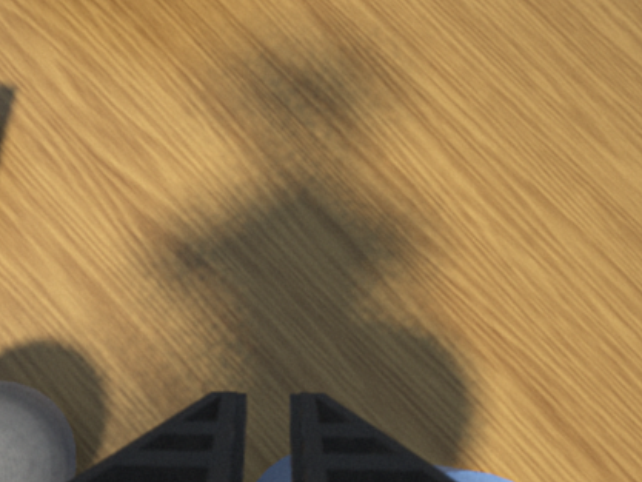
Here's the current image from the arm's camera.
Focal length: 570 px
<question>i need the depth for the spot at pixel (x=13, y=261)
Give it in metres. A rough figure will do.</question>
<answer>Roughly 0.23 m.</answer>
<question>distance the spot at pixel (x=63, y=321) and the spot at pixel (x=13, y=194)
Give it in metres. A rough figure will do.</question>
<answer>Roughly 0.06 m.</answer>
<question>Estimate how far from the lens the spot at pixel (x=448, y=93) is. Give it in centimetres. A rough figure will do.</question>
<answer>Roughly 33 cm.</answer>
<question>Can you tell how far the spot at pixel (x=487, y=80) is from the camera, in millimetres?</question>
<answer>Roughly 345 mm.</answer>
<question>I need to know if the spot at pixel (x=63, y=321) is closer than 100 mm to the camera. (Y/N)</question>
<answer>N.</answer>
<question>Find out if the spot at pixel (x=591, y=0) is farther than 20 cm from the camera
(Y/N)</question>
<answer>Y.</answer>
